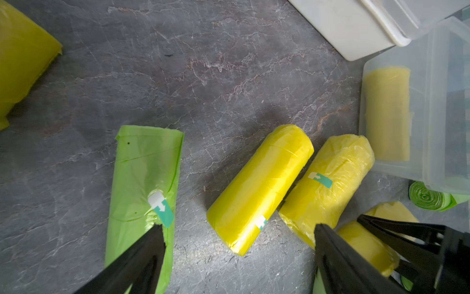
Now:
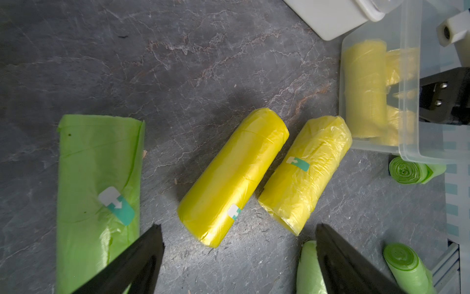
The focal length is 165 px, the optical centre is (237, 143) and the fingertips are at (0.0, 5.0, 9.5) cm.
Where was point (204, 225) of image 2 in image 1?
[233, 233]
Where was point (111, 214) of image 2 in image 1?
[156, 217]
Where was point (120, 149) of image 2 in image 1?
[166, 157]
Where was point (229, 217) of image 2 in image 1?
[257, 227]
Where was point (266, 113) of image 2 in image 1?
[294, 129]
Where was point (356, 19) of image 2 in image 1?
[381, 43]
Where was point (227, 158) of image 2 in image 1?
[256, 171]
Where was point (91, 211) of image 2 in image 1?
[141, 212]
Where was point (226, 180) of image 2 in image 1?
[254, 191]
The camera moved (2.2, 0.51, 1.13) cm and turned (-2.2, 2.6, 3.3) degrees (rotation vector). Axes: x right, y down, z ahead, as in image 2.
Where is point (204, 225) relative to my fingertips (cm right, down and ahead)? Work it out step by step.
Same point in image 1: (233, 233)
Lens distortion: small
With the camera's turn undone = (233, 233) rotated by (2.2, -2.6, -3.3) degrees = (231, 225)
Parallax in x = 231 - 204 = 27 px
Pixels from centre = 231 - 237 = -6 px
Depth = (focal length * move right - pixels from centre * move ahead) / parallax = (165 * 2.2 - (-6) * 1.13) / 27 = (363 - (-6.78)) / 27 = 369.78 / 27 = 13.7 cm
Right of the camera ≈ -2.8 cm
Down from the camera ≈ 6.5 cm
Offset = (right, down, depth) - fingertips = (-2.8, 6.5, 13.7) - (0.0, 5.0, 9.5) = (-2.8, 1.5, 4.2) cm
Would the fingertips close on that exact spot? no
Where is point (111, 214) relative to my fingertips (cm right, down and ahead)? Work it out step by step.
Same point in image 1: (156, 217)
Lens distortion: small
With the camera's turn undone = (156, 217) rotated by (2.2, -2.6, -3.3) degrees = (152, 216)
Parallax in x = 152 - 111 = 41 px
Pixels from centre = 152 - 237 = -85 px
Depth = (focal length * move right - pixels from centre * move ahead) / parallax = (165 * 2.2 - (-85) * 1.13) / 41 = (363 - (-96.05)) / 41 = 459.05 / 41 = 11.2 cm
Right of the camera ≈ -8.6 cm
Down from the camera ≈ 4.6 cm
Offset = (right, down, depth) - fingertips = (-8.6, 4.6, 11.2) - (0.0, 5.0, 9.5) = (-8.6, -0.4, 1.7) cm
Would the fingertips close on that exact spot? no
